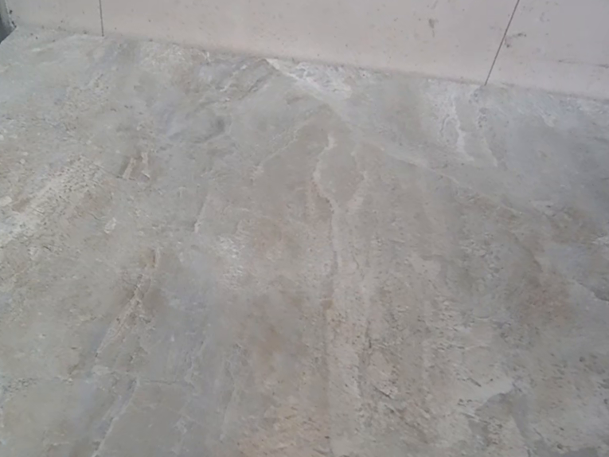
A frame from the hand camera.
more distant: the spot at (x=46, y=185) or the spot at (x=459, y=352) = spot at (x=46, y=185)
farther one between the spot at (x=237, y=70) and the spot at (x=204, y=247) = spot at (x=237, y=70)
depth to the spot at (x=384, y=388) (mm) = 211
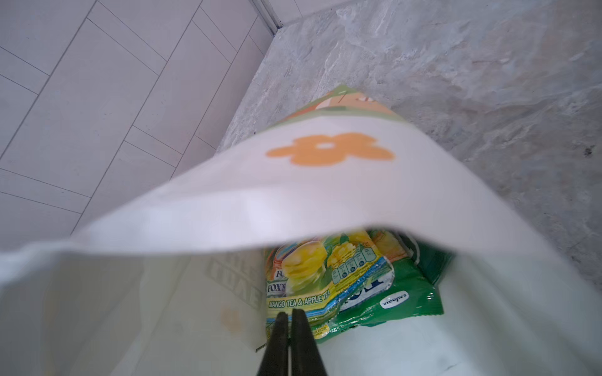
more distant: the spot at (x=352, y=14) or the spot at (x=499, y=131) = spot at (x=352, y=14)
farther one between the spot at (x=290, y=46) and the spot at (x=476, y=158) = spot at (x=290, y=46)
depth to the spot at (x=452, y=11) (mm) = 306
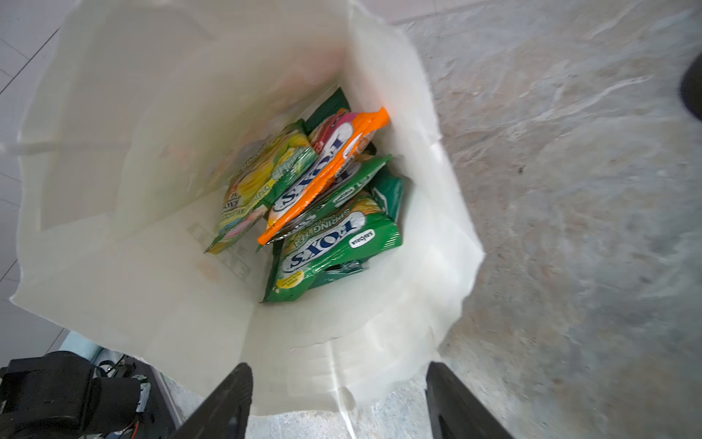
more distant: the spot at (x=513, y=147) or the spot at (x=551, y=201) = spot at (x=513, y=147)
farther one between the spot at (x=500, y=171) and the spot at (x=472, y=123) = spot at (x=472, y=123)
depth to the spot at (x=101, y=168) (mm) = 128
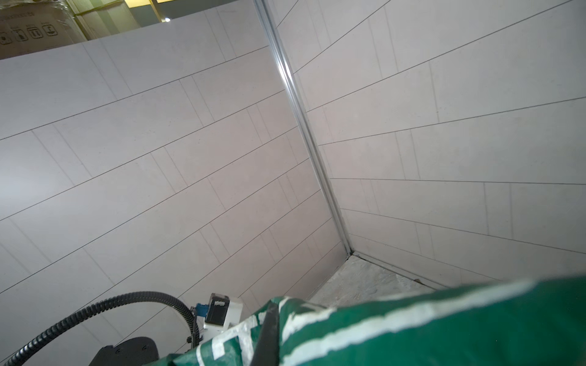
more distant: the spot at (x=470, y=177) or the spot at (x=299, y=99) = spot at (x=299, y=99)
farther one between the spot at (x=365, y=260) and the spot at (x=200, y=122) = spot at (x=365, y=260)
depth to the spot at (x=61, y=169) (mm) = 478
